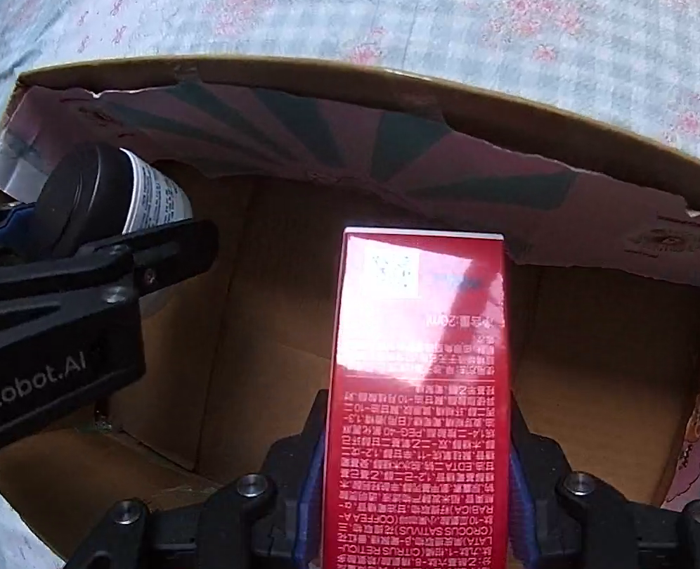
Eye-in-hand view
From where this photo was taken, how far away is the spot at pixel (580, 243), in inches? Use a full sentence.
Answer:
From the viewpoint of this photo, the spot at pixel (580, 243) is 4.9 inches away.
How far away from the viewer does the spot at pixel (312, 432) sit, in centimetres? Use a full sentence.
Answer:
Measured from the camera, the spot at pixel (312, 432) is 9.3 centimetres away.
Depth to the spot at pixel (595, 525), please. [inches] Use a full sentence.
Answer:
In this image, the depth of the spot at pixel (595, 525) is roughly 2.2 inches.
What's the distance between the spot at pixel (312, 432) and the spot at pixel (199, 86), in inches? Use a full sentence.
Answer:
A straight line from the spot at pixel (312, 432) to the spot at pixel (199, 86) would be 3.8 inches long.
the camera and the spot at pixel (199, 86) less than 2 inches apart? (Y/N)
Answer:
N
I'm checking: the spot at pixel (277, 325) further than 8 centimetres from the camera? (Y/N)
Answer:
Y
